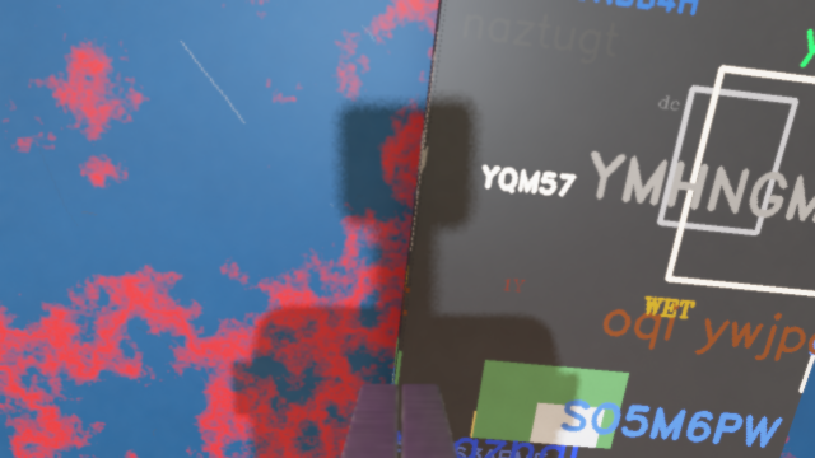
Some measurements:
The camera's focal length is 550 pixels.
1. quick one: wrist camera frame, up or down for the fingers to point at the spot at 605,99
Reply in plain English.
Up from the camera's view.
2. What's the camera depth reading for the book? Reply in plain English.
15.9 cm from the camera.
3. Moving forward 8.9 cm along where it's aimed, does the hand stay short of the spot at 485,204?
No.
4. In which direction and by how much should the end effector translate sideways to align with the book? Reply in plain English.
Estimate: 6.2 cm right.
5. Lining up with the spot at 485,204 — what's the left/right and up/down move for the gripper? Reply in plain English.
Go 2.4 cm right and 3.5 cm up.
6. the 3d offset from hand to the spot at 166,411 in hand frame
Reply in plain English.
Move the gripper 7.9 cm left, 3.9 cm down and 5.6 cm forward.
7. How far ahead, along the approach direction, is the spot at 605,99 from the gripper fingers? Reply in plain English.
Approximately 4.8 cm.
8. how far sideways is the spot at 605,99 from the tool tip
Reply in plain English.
Around 5.6 cm right.
